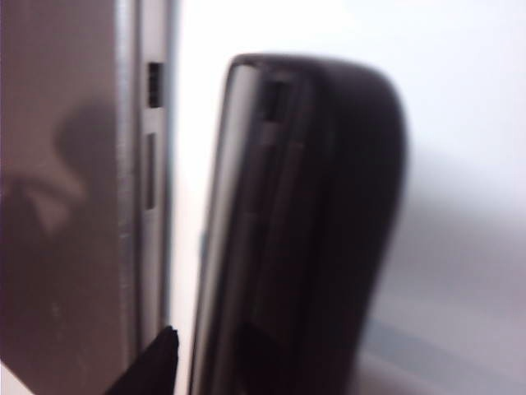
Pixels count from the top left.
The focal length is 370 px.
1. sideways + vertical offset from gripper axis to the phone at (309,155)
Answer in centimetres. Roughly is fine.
Right: 2 cm, up: 4 cm.
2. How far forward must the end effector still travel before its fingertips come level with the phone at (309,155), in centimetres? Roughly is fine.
~2 cm.
